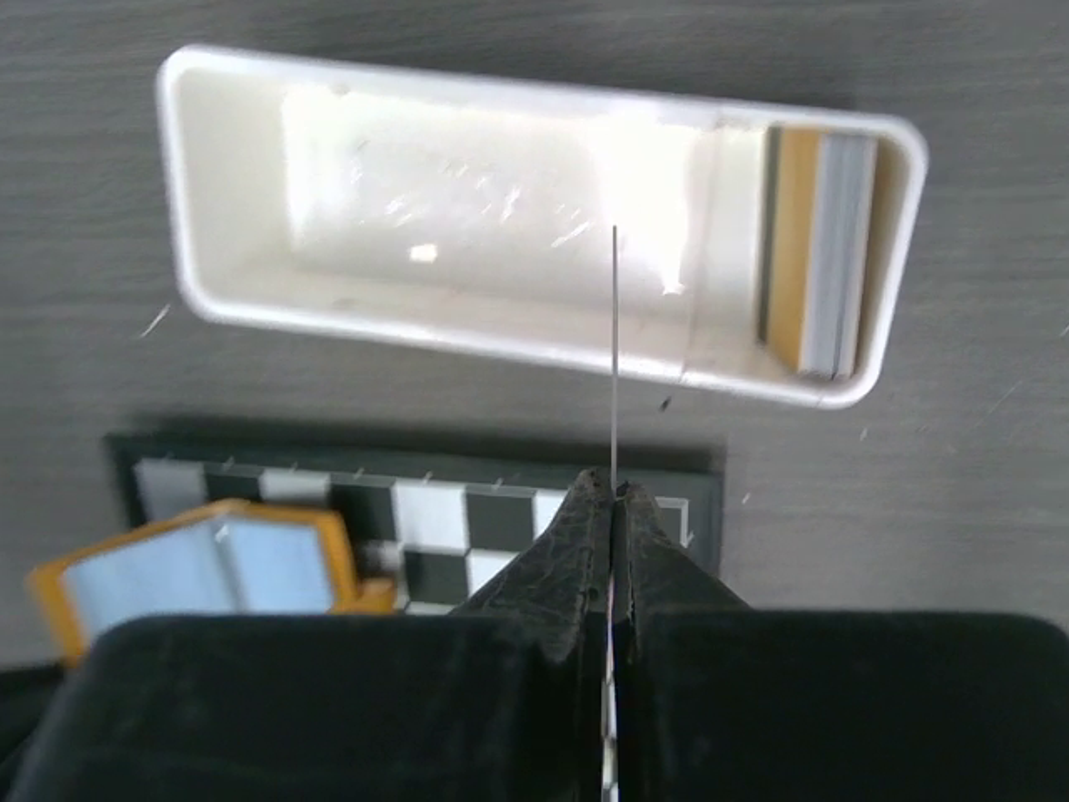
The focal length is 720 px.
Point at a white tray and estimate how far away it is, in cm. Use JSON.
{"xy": [401, 199], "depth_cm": 32.1}
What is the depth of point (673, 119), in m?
0.251
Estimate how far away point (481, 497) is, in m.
0.346
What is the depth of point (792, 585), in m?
0.362
